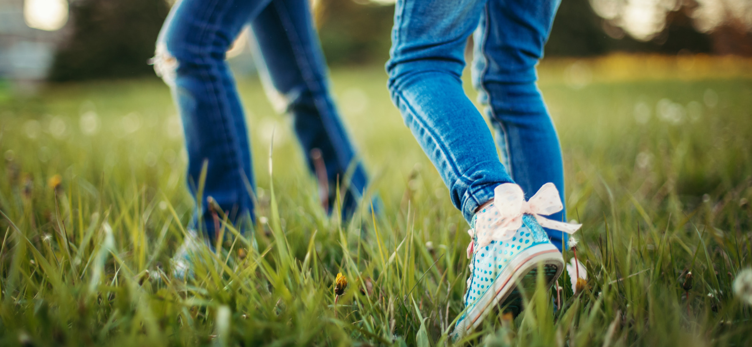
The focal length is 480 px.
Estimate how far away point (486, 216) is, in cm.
52.0
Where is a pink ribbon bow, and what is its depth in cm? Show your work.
Pixel: (514, 212)
Endpoints: (468, 230), (560, 200)
Span in pixels = sqrt((560 - 468)^2 + (230 - 200)^2) = 97 px
Real span ≈ 10.4 cm
Distance = focal length * real span / span in pixels = 480 * 10.4 / 97 = 51.5 cm
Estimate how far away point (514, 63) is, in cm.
65.0
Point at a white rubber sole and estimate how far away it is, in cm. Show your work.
Pixel: (510, 283)
Endpoints: (453, 332), (555, 246)
Span in pixels = sqrt((555 - 453)^2 + (332 - 246)^2) = 133 px
Real span ≈ 13.8 cm
Distance = focal length * real span / span in pixels = 480 * 13.8 / 133 = 49.8 cm
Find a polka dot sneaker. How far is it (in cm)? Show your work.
Pixel: (510, 252)
Endpoints: (456, 339), (547, 183)
Span in pixels = sqrt((547 - 456)^2 + (339 - 183)^2) = 181 px
Real span ≈ 19.4 cm
Distance = focal length * real span / span in pixels = 480 * 19.4 / 181 = 51.4 cm
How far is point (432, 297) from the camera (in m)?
0.618
